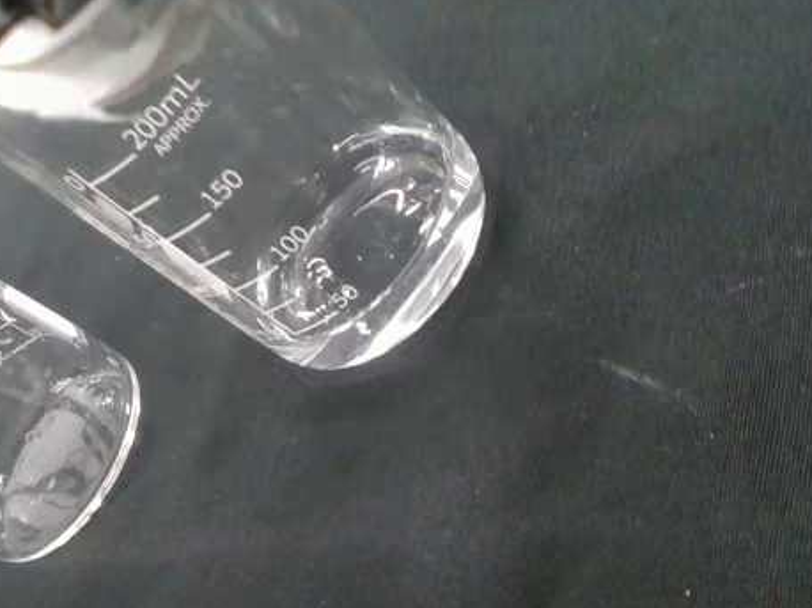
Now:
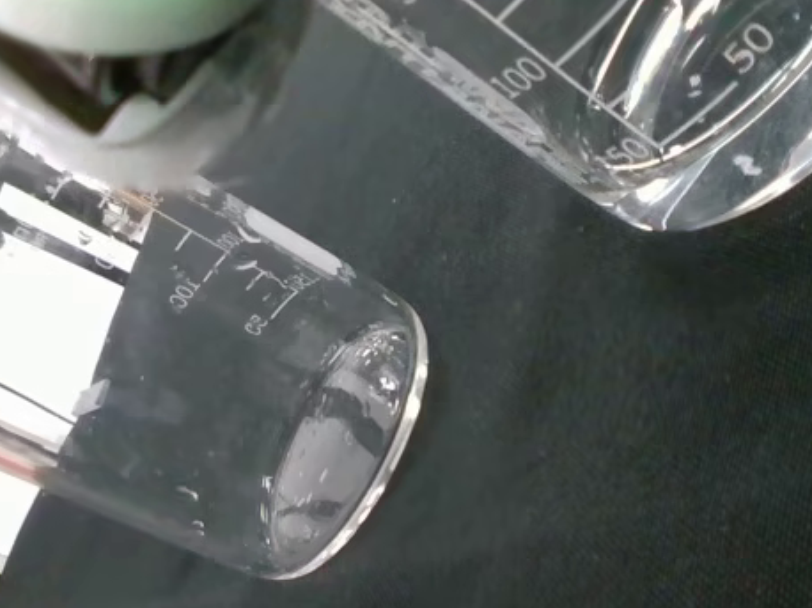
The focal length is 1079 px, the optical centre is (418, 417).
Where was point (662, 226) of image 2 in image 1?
[302, 365]
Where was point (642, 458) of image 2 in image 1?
[274, 512]
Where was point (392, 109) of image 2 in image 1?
hidden
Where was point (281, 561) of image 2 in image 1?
[17, 549]
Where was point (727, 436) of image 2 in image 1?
[320, 508]
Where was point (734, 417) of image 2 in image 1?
[325, 497]
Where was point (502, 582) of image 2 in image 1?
[183, 581]
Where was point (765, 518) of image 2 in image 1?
[332, 560]
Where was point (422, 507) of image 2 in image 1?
[131, 521]
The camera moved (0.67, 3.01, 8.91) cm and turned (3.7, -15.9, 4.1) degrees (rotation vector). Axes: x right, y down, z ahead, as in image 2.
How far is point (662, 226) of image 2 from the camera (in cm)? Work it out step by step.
Same point in image 1: (302, 365)
Lens distortion: small
Without the rotation = (302, 365) rotated by (-3.7, 15.9, -4.1) degrees = (603, 433)
Disparity in y = 433 - 226 = 207 px
Pixels from centre = 433 - 417 = 16 px
Depth = (focal length * move down - pixels from centre * move ahead) / disparity = (1079 * 3.01 - 16 * 8.91) / 207 = (3247.79 - 142.56) / 207 = 3105.23 / 207 = 15.0 cm
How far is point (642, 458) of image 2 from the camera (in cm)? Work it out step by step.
Same point in image 1: (274, 512)
Lens distortion: small
Without the rotation = (274, 512) rotated by (-3.7, 15.9, -4.1) degrees = (585, 583)
Disparity in y = 583 - 458 = 125 px
Pixels from centre = 583 - 417 = 166 px
Depth = (focal length * move down - pixels from centre * move ahead) / disparity = (1079 * 3.01 - 166 * 8.91) / 125 = (3247.79 - 1479.06) / 125 = 1768.73 / 125 = 14.1 cm
